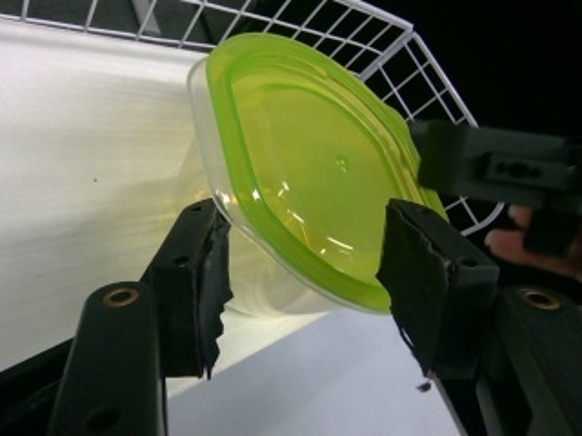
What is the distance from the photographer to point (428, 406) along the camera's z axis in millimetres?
500

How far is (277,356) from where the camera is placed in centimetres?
39.3

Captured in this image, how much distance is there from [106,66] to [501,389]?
1.481 feet

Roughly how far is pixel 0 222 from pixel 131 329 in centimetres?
28.4

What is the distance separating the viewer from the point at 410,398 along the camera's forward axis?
0.486m

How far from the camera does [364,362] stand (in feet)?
1.526

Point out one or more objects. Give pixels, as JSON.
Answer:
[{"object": "container", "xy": [311, 171]}]

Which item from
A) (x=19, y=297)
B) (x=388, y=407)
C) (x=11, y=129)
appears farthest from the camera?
(x=388, y=407)

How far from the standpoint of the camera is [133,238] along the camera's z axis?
0.335 metres

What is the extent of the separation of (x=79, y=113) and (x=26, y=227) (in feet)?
0.436

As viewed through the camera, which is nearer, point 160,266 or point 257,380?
point 160,266

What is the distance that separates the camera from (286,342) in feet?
1.341

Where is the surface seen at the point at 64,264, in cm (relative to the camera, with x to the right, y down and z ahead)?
(-17.2, 3.5, 29.0)

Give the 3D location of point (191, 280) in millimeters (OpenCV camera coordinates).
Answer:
(-19, 12, 75)

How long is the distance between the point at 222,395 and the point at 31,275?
18.3 cm

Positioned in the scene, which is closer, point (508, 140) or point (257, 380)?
point (508, 140)

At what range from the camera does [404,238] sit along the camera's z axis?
0.331 feet

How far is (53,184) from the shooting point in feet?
1.037
